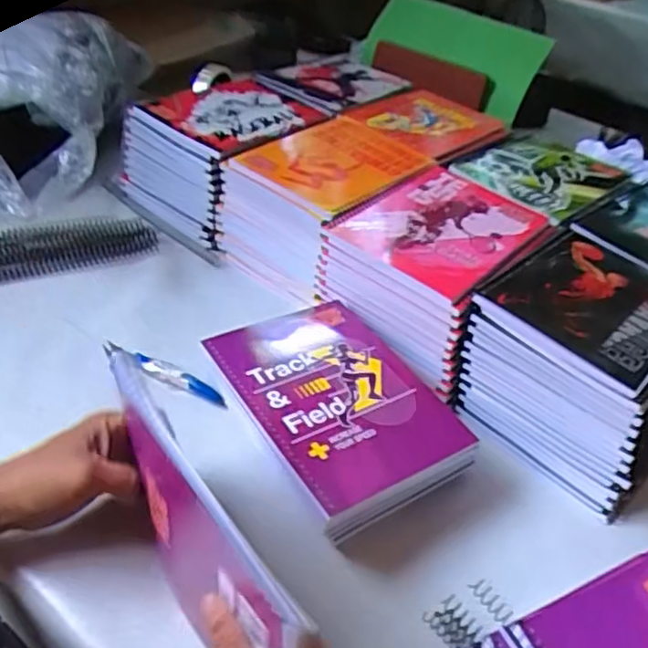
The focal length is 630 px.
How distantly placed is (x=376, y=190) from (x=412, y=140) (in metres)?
0.15

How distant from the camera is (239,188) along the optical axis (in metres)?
0.67

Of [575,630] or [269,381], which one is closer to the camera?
[575,630]

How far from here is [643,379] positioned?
1.560ft

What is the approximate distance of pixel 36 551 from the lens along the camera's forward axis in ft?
1.42

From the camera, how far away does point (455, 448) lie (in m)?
0.47

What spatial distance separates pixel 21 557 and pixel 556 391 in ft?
1.37

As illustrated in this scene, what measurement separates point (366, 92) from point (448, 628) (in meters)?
0.69

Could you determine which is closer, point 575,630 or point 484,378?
point 575,630

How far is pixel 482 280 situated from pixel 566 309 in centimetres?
7.4

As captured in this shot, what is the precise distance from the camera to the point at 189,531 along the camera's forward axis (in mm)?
442

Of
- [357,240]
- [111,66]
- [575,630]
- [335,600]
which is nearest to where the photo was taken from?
[575,630]

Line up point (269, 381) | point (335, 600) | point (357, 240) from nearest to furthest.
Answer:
1. point (335, 600)
2. point (269, 381)
3. point (357, 240)

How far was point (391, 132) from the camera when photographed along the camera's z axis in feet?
2.58

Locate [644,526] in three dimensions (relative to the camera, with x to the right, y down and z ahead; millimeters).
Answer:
(262, 165, 513)

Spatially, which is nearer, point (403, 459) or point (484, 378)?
point (403, 459)

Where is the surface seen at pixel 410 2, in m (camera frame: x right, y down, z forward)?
(0.136, -0.509, 0.995)

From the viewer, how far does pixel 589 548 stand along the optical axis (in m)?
0.51

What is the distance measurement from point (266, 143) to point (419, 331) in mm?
287

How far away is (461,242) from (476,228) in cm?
3.5

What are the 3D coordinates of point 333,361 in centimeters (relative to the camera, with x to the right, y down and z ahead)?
(0.8, 3.2, 53.6)

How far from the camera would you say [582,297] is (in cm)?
55.3

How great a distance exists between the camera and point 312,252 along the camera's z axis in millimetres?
626
